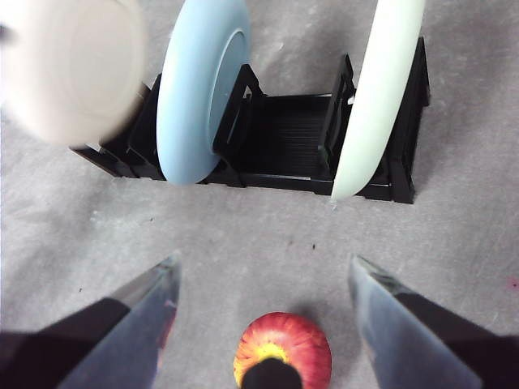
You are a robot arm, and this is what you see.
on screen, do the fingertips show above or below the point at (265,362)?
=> above
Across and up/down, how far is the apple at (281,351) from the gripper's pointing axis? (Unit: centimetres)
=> 1 to the right, 13 down
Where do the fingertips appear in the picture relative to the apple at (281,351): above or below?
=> above
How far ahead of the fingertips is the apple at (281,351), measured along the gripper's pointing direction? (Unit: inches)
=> 3
